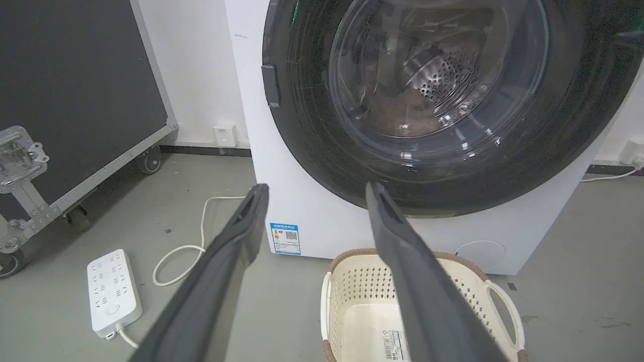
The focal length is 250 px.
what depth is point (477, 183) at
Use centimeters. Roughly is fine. around 41 centimeters
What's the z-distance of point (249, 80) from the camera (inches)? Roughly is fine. around 16 inches
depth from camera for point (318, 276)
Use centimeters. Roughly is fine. around 63 centimeters
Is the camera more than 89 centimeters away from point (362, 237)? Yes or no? no
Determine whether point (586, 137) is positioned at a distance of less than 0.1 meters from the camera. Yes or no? no
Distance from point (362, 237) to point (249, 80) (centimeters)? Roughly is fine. around 41 centimeters
